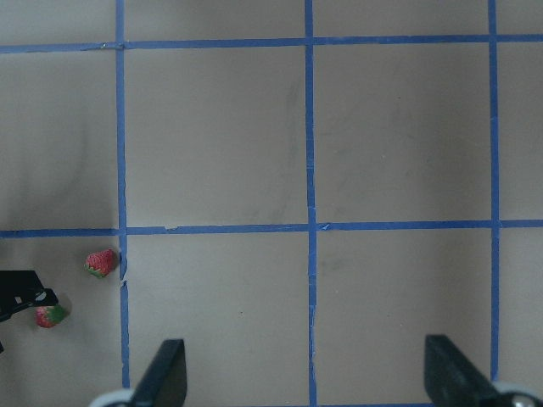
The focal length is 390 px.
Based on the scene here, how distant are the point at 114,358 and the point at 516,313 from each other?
1.730ft

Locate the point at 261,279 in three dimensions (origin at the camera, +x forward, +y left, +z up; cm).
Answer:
(51.1, 1.4, -9.7)

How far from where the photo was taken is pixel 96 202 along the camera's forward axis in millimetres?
507

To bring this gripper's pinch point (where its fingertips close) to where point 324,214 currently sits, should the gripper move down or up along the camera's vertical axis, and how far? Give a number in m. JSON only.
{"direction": "up", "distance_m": 0.046}

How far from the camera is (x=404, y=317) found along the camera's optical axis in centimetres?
51.2

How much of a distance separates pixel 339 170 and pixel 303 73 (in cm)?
13.2

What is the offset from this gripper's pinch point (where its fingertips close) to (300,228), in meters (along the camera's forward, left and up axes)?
(0.349, -0.024, 0.027)

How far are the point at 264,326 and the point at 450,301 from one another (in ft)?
0.799

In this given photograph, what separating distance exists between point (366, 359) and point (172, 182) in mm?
342

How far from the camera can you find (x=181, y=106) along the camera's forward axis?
19.87 inches

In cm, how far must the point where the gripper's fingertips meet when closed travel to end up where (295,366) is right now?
38.6

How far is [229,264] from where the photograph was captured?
510 millimetres

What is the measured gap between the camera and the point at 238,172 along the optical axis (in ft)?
1.663

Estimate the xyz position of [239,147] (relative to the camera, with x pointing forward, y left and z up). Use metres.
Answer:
(0.506, 0.042, 0.074)

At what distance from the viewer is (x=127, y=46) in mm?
503

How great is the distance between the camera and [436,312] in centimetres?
51.2

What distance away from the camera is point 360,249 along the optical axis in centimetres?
51.0

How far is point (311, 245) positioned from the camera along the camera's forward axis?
1.672 ft

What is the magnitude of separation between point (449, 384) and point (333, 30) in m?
0.470

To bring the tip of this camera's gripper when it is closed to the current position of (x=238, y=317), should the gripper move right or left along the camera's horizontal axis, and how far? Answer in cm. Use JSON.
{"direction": "left", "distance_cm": 5.6}

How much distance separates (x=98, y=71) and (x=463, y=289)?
54.8cm

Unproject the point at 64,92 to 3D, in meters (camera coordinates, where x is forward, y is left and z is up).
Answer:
(0.504, 0.267, 0.144)
